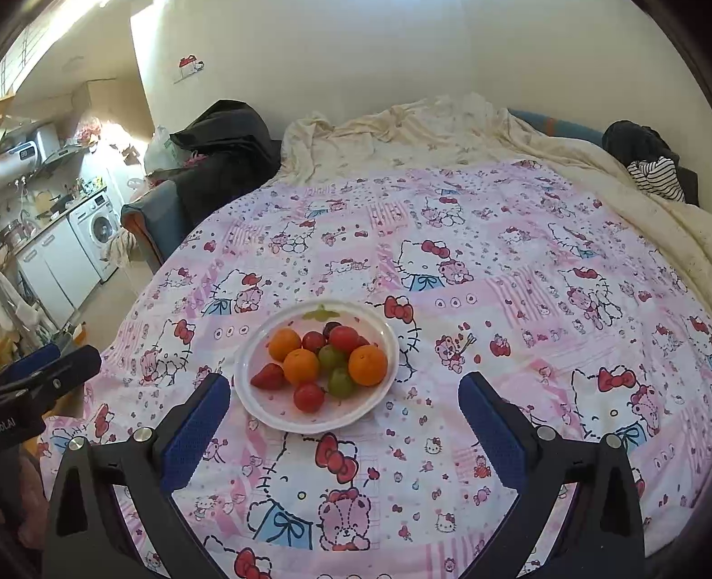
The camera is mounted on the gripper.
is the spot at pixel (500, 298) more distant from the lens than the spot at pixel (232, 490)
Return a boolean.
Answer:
true
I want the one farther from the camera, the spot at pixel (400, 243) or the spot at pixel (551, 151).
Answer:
the spot at pixel (551, 151)
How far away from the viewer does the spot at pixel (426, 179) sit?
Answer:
0.775 metres
